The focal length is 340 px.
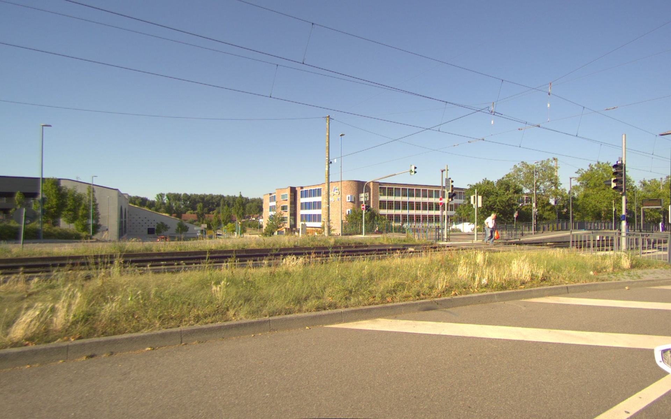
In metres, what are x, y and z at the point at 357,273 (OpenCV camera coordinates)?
(0.35, 1.07, 6.27)

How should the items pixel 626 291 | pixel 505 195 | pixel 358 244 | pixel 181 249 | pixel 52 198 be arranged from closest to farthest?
pixel 626 291, pixel 181 249, pixel 358 244, pixel 52 198, pixel 505 195

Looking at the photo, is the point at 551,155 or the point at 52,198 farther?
the point at 551,155

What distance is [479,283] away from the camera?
21.0 ft

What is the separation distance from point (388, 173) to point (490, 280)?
1015 inches

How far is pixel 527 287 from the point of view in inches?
254

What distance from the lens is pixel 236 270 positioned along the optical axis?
6573 mm

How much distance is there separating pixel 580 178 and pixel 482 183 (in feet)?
115

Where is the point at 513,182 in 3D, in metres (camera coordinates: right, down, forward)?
(27.03, -4.33, 53.06)

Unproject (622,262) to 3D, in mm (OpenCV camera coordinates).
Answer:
(7855, 1339, 9503)

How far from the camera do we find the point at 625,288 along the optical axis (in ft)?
23.4

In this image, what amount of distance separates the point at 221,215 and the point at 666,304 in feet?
159

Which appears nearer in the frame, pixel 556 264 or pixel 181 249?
pixel 556 264

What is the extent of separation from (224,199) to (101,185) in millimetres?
47201

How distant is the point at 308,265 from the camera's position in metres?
7.19

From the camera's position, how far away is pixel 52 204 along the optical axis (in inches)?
1281

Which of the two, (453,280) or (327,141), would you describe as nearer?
(453,280)

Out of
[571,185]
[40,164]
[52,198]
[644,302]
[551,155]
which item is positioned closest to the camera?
[644,302]

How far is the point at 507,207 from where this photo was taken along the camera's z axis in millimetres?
49970

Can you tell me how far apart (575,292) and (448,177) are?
15002 millimetres

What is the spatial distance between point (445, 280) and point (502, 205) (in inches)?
2027

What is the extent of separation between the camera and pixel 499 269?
7286 millimetres

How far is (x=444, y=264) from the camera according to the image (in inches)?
306
